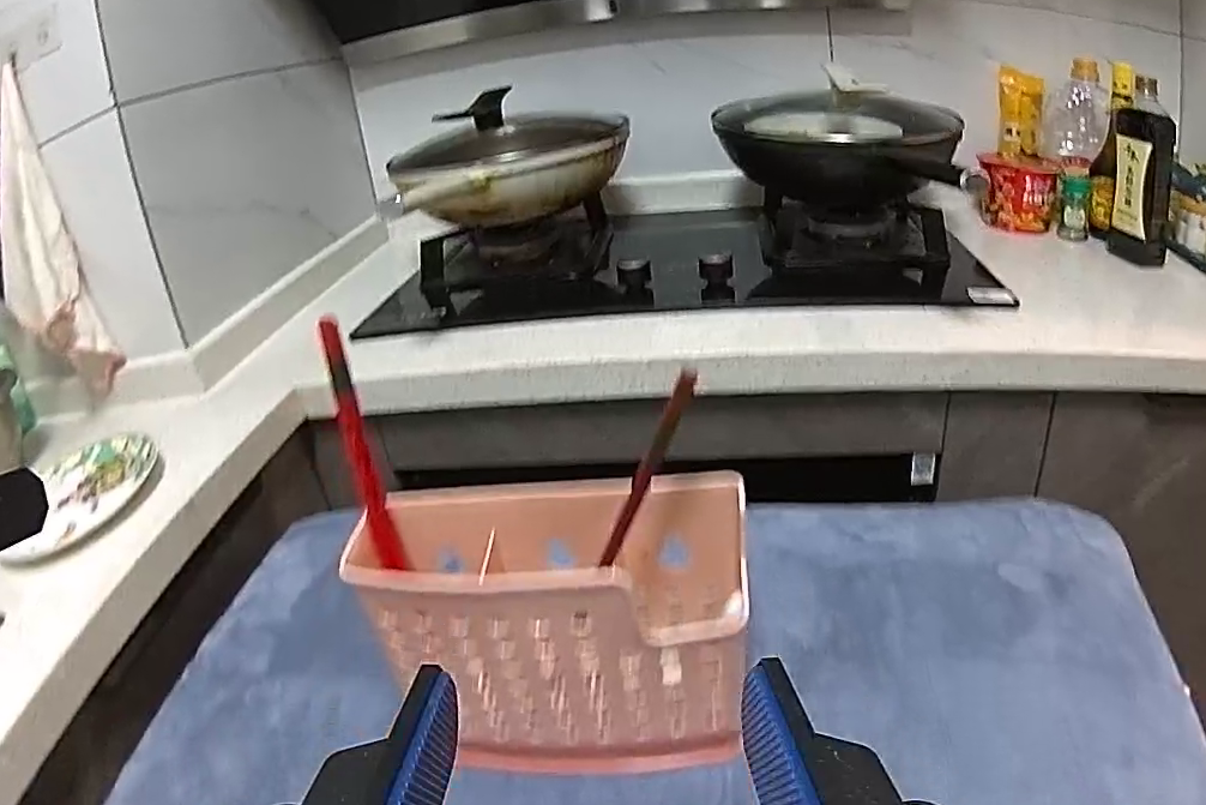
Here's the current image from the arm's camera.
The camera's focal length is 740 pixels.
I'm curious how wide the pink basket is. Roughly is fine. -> about 7 in
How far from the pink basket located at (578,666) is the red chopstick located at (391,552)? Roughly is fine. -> about 4 in
